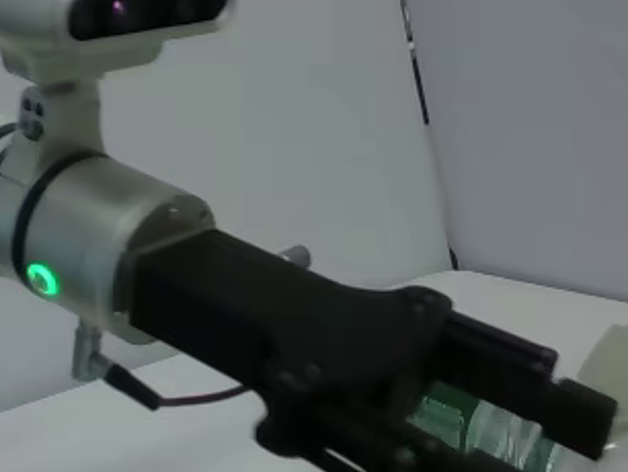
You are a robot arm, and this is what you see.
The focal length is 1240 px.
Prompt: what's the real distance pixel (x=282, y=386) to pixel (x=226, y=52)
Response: ~21.8 in.

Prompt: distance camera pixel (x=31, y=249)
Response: ~17.1 in.

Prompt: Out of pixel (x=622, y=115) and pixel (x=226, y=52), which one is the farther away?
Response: Pixel (x=226, y=52).

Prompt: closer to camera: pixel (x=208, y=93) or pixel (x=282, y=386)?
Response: Pixel (x=282, y=386).

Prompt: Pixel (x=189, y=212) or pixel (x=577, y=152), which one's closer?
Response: Pixel (x=189, y=212).

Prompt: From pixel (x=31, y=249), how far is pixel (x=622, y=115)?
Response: ~17.2 in.

